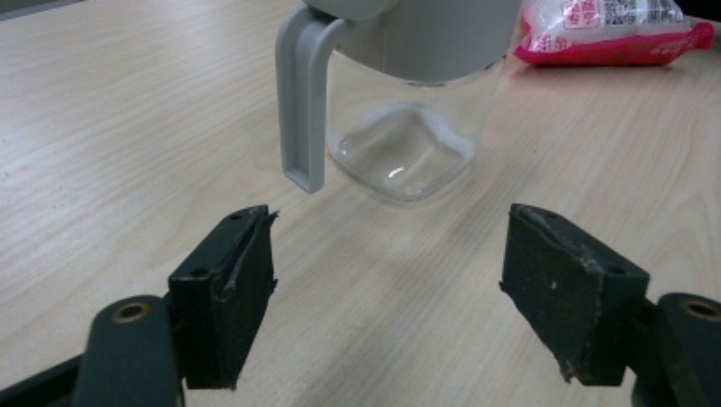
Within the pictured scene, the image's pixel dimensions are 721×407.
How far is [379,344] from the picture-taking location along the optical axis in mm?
140

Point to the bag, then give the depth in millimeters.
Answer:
[600, 25], 271 millimeters

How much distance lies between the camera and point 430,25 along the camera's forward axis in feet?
0.430

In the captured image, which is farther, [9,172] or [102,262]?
[9,172]

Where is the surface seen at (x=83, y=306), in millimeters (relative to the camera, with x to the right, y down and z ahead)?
(-109, 40, 147)

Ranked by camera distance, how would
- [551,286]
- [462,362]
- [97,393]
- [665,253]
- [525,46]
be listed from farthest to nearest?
[525,46] > [665,253] > [462,362] > [551,286] > [97,393]

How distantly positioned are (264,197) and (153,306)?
0.129m

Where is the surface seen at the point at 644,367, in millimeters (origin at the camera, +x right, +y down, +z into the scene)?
(47, 27, 63)

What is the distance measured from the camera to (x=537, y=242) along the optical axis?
0.277ft

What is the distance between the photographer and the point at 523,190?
0.662 feet

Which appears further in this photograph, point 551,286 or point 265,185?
point 265,185

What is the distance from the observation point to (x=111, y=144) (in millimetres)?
220

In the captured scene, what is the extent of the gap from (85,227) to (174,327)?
146mm

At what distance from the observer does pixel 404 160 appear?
0.209 meters

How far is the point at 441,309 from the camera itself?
151mm

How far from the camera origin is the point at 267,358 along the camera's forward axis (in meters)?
0.135

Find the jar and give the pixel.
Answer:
[400, 123]

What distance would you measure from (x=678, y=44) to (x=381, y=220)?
0.275 meters

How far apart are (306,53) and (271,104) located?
13.3cm
